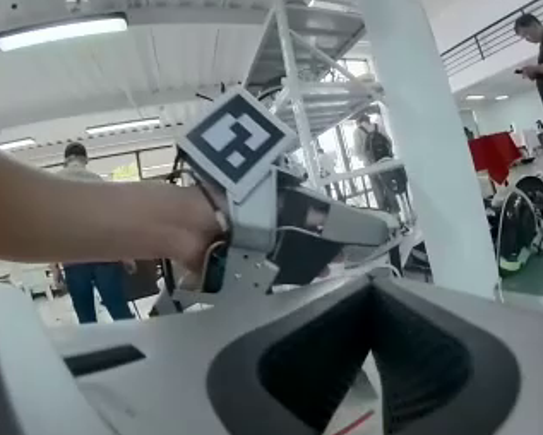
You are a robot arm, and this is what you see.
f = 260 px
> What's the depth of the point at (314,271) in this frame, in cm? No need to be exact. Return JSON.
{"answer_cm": 22}
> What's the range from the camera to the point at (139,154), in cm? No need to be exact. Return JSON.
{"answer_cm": 523}
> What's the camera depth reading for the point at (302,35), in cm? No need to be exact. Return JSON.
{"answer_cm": 116}
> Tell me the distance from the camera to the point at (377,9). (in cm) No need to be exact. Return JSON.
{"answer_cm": 84}
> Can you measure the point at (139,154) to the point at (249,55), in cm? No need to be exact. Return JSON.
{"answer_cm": 337}
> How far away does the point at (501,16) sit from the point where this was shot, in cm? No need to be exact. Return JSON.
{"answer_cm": 271}
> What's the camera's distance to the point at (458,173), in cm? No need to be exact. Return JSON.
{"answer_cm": 85}
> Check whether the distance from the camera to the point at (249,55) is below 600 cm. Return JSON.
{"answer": true}
